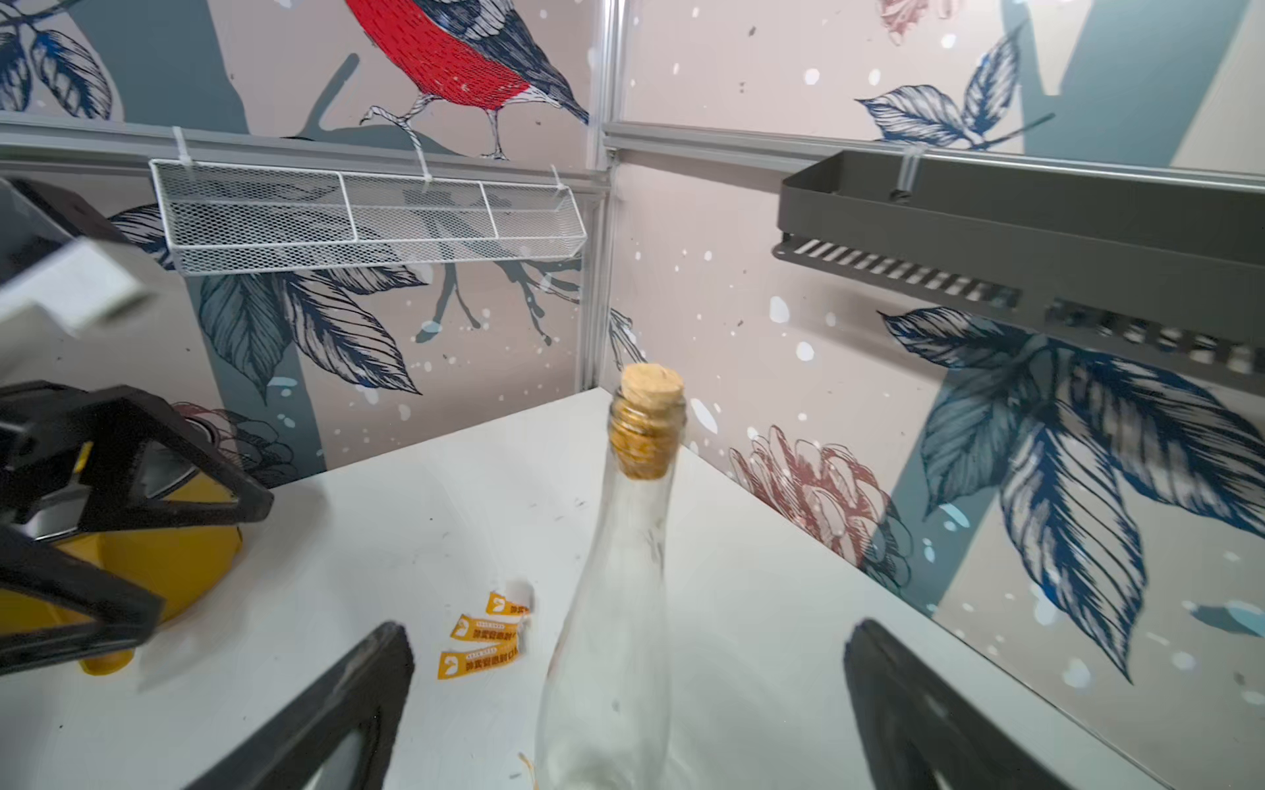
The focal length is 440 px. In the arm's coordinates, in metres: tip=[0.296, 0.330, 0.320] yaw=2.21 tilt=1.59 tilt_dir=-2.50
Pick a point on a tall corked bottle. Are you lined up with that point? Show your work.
Tall corked bottle: at (608, 698)
Going straight down, the gripper lands: below the image
Error right in the image ~ 0.004 m
Error up in the image ~ 0.061 m
Image right, in the arm's axes = (cos(yaw), sin(yaw)) = (cos(2.21), sin(2.21)) = (-0.597, 0.803)
Image up, in the arm's axes = (-sin(yaw), cos(yaw)) = (-0.803, -0.597)
Move = error right * image right + error up * image up = 0.004 * (-0.597, 0.803) + 0.061 * (-0.803, -0.597) = (-0.051, -0.033) m
New position = tip + move = (0.296, 0.330) + (-0.051, -0.033) = (0.245, 0.297) m
Length of the move = sqrt((-0.051)**2 + (-0.033)**2) = 0.061 m
Lined up (within 0.02 m)? 0.061 >= 0.02, so no
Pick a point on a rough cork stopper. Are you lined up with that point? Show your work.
Rough cork stopper: at (647, 409)
Going straight down, the gripper lands: below the image
Error right in the image ~ 0.004 m
Error up in the image ~ 0.071 m
Image right, in the arm's axes = (cos(yaw), sin(yaw)) = (cos(2.21), sin(2.21)) = (-0.597, 0.803)
Image up, in the arm's axes = (-sin(yaw), cos(yaw)) = (-0.803, -0.597)
Move = error right * image right + error up * image up = 0.004 * (-0.597, 0.803) + 0.071 * (-0.803, -0.597) = (-0.059, -0.039) m
New position = tip + move = (0.296, 0.330) + (-0.059, -0.039) = (0.237, 0.291) m
Length of the move = sqrt((-0.059)**2 + (-0.039)**2) = 0.071 m
Lined up (within 0.02 m)? 0.071 >= 0.02, so no
